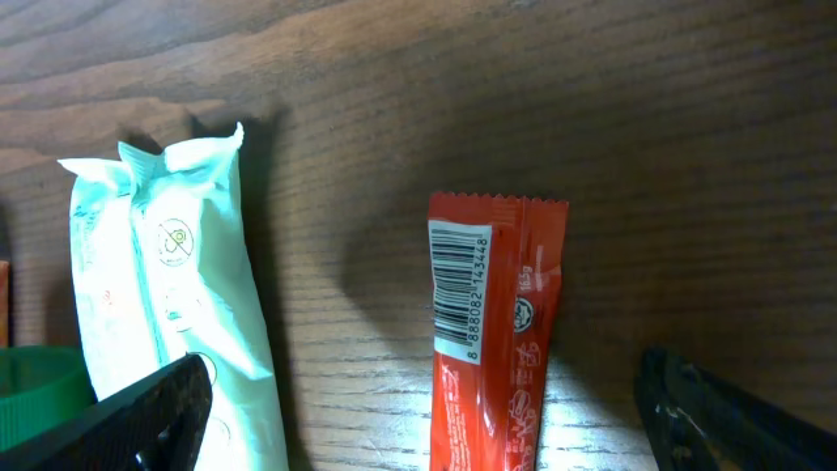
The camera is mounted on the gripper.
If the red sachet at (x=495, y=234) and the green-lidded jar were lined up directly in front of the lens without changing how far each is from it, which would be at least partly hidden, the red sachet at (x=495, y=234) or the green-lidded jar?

The green-lidded jar.

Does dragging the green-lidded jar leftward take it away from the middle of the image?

Yes.

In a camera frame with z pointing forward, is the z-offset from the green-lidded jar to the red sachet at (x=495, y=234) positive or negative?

Negative.

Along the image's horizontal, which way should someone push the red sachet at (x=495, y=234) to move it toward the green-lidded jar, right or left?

Left.

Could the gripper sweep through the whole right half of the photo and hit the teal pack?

No.

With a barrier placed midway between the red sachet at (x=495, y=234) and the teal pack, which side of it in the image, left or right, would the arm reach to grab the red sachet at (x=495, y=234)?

Right.

